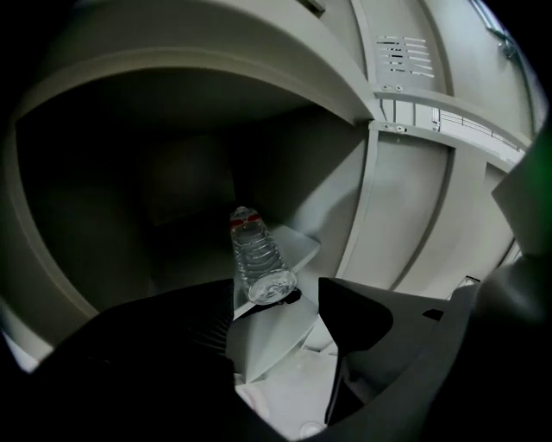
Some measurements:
- How far away does the pale grey panel at pixel (278, 332) sit from the point where this was shot?
(A) 816 millimeters
(B) 560 millimeters
(C) 264 millimeters
(D) 385 millimeters
- C
- Compare the depth of the point at (334, 171) and the point at (382, 127); which is closer to the camera?
(A) the point at (382, 127)
(B) the point at (334, 171)
- A
- What depth would a depth sensor at the camera report for the point at (344, 245)?
(A) 209 millimeters
(B) 311 millimeters
- A
